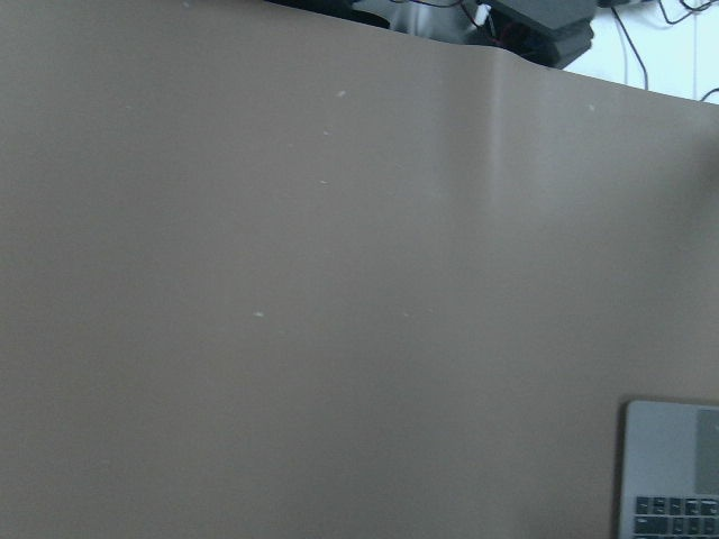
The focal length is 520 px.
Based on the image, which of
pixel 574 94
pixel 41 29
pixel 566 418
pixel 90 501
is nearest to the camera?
pixel 90 501

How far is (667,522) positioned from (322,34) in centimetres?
58.7

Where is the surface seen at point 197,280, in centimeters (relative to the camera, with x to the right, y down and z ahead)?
(-13.9, 0.6, 44.6)

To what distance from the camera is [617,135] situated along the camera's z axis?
565mm

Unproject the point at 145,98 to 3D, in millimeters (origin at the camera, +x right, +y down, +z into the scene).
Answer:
(-186, -152, 454)

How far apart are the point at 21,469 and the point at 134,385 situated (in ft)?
0.33

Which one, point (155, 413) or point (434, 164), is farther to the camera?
point (434, 164)

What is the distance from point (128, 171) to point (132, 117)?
4.8 cm

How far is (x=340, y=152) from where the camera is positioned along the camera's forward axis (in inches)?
19.28

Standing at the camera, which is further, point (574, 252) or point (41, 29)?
point (574, 252)

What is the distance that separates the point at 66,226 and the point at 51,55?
14.8cm

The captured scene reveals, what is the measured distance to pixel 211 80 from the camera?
46.9 centimetres

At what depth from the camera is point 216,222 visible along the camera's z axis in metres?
0.46

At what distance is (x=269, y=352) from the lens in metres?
0.45

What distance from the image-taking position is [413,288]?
49.1cm

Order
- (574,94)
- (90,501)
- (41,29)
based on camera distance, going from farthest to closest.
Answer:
(574,94) → (41,29) → (90,501)

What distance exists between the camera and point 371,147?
497mm

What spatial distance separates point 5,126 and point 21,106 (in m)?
0.02

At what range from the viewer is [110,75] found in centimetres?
44.9

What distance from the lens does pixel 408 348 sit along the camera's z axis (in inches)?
19.03

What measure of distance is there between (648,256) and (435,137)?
265 mm

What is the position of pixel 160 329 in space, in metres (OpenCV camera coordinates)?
(-0.166, 0.047, 0.435)

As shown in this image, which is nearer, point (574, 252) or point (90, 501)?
point (90, 501)
